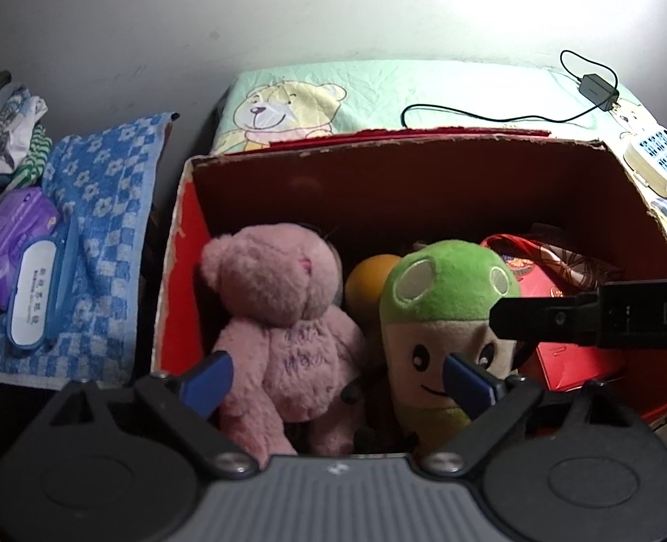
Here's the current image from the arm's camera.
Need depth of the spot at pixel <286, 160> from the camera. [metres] Its depth is about 0.201 metres.
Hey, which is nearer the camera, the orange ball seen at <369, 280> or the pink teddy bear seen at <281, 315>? I'd say the pink teddy bear.
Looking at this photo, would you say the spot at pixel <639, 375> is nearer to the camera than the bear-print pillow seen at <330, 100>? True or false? True
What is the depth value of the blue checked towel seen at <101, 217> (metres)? 0.377 metres from the camera.
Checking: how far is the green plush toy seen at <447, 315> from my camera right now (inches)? The green plush toy seen at <447, 315> sits about 6.2 inches away.
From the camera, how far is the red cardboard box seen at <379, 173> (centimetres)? Roughly 21.7 centimetres.
